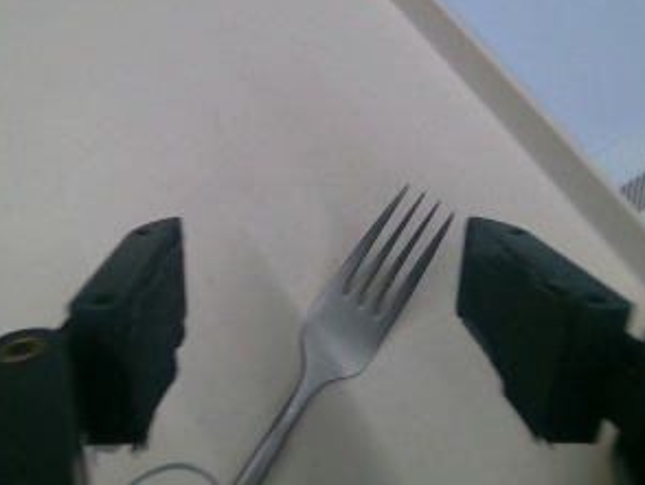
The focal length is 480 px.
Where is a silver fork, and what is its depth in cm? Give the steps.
Pixel: (349, 321)
Endpoints: (305, 323), (367, 362)
Size in pixels = √((367 - 305)² + (362 - 323)²) = 73 px
Physical size ≈ 2.3 cm
Distance from the camera = focal length · physical size / size in pixels = 480 · 2.3 / 73 = 15.1 cm
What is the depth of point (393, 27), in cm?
20.0
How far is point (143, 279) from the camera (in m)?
0.078
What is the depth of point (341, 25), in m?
0.200
